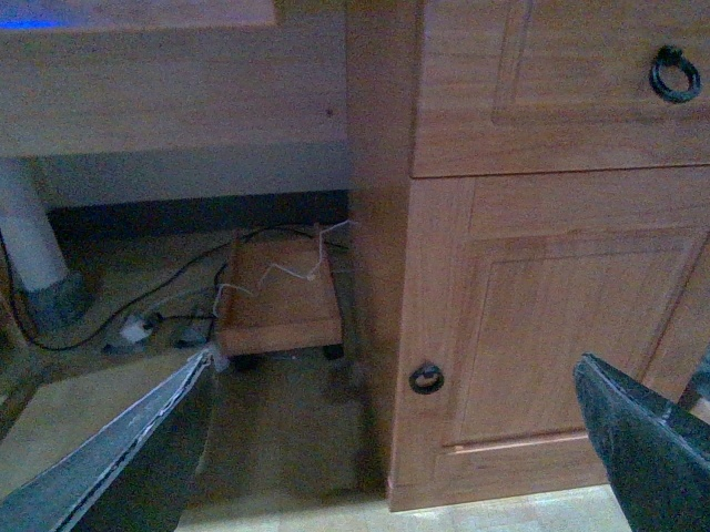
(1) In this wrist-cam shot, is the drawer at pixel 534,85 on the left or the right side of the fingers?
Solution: right
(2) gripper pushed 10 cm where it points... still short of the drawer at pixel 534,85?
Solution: Yes.
